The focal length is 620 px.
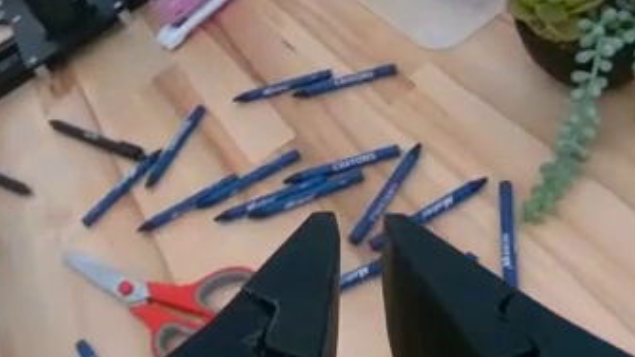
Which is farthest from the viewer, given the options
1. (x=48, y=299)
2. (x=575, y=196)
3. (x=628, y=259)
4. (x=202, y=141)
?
(x=202, y=141)

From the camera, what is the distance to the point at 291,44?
1.816 ft

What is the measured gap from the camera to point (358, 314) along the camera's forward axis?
382 mm

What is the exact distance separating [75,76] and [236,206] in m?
0.288

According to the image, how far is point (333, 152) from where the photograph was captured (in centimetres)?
46.4

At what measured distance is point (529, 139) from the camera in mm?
415

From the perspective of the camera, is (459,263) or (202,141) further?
(202,141)

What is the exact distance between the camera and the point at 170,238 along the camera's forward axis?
465mm

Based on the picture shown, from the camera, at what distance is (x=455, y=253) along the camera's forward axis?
8.8cm

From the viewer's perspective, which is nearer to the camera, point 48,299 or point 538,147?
point 538,147

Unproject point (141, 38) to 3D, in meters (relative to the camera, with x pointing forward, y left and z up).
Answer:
(0.637, 0.186, 0.148)

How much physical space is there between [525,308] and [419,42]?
1.481 feet

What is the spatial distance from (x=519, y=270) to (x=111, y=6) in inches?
20.07

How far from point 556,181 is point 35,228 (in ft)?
1.348

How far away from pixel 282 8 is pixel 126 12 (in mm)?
197

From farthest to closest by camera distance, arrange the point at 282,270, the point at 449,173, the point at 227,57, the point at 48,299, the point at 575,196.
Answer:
the point at 227,57, the point at 48,299, the point at 449,173, the point at 575,196, the point at 282,270

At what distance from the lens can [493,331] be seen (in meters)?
0.067

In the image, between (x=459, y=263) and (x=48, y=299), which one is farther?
(x=48, y=299)

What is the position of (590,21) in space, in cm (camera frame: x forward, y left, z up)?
(37.2, -16.6, 9.6)

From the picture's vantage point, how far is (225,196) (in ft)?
1.540

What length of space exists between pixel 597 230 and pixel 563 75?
11.0 centimetres

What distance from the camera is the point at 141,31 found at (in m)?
0.647

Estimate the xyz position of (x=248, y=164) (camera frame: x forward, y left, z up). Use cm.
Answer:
(48.5, 5.5, 1.2)
